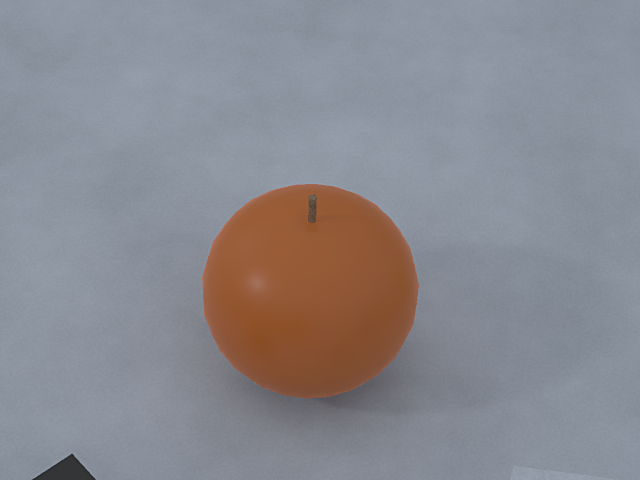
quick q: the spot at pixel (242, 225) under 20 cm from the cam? no
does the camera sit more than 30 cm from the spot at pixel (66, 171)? yes
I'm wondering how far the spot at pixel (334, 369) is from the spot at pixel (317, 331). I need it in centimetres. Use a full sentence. The 3D distance between the spot at pixel (317, 331) and the spot at pixel (334, 369) comes to 1.6 cm.
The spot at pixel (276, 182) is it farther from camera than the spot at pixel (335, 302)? yes
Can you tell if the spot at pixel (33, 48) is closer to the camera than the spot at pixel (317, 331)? no
